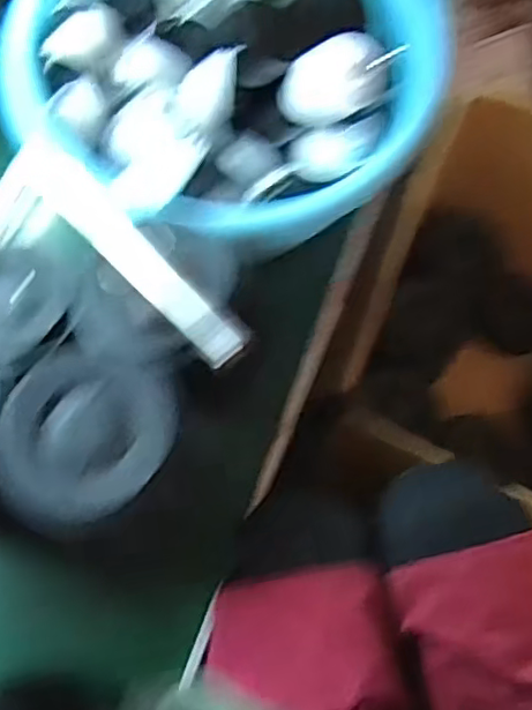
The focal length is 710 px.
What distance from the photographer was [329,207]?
2.114 ft

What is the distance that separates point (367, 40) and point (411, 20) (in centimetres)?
8.4

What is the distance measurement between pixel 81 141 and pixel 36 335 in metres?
0.190

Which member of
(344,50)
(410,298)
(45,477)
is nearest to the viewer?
(45,477)

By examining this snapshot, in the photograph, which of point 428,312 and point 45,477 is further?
point 428,312

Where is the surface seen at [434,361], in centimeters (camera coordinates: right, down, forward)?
(27.4, 1.3, 117.6)

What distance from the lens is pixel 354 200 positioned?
25.66 inches

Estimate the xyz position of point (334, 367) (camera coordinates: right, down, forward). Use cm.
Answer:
(6.9, 1.4, 73.1)

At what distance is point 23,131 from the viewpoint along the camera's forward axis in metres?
0.635

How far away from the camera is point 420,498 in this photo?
63.6 centimetres

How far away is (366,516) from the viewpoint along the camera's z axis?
24.53 inches

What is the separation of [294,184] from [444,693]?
47.5 centimetres

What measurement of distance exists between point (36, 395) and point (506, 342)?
877 millimetres

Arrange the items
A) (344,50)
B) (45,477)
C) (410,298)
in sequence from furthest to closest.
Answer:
(410,298) > (344,50) > (45,477)

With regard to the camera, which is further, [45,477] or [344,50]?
[344,50]

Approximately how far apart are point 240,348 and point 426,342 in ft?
2.571

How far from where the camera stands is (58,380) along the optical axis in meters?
0.498

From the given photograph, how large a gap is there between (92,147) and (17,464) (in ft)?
1.063

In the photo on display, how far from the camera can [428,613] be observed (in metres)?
0.558

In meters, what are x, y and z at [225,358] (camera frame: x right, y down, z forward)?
(-0.025, 0.003, 0.441)

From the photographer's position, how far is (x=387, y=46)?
2.201 feet

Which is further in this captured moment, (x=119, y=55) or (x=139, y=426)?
(x=119, y=55)

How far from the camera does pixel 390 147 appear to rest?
25.38 inches
